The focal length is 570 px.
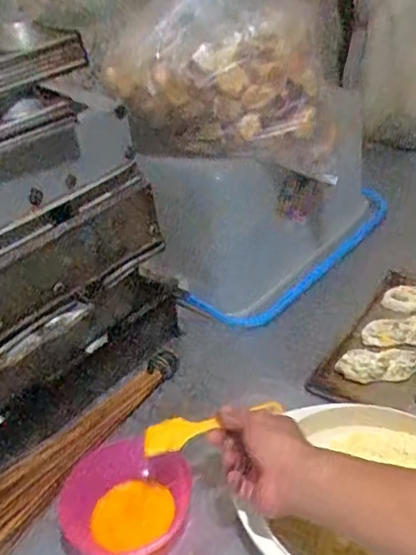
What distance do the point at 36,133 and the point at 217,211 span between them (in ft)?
1.403

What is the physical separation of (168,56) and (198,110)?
0.078 metres

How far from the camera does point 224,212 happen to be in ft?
3.083

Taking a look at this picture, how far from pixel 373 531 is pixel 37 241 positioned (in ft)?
1.369

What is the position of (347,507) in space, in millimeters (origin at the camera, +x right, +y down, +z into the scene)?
(116, 191, 466)

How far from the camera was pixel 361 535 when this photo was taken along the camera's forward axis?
45.5 centimetres

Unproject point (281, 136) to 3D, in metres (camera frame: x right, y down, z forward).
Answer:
(0.107, -0.204, 0.823)

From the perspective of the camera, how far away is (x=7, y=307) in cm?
58.5

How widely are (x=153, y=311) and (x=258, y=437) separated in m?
0.328

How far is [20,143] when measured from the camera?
0.541 metres

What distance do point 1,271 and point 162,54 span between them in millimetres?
370

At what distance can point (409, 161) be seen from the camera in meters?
1.338

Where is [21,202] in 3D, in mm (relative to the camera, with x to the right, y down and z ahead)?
(-182, -73, 565)

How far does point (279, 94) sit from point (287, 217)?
0.747ft

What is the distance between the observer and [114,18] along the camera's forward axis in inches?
35.53

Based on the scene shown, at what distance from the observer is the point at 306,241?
0.999 m

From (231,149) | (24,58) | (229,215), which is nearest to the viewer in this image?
(24,58)

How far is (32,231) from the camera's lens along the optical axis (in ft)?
1.918

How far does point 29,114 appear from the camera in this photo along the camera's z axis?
536 millimetres

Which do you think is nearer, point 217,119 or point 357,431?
point 357,431

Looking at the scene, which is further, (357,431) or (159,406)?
(159,406)

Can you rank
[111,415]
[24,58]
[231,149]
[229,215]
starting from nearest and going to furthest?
[24,58], [111,415], [231,149], [229,215]

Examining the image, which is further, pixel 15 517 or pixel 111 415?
pixel 111 415
